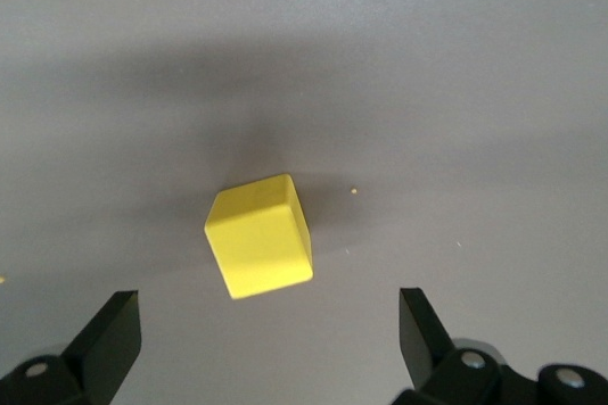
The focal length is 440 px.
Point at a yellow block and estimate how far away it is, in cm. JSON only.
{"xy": [256, 231], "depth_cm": 23.9}
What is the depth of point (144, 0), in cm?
25.4
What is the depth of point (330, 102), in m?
0.270
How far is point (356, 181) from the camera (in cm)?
28.3
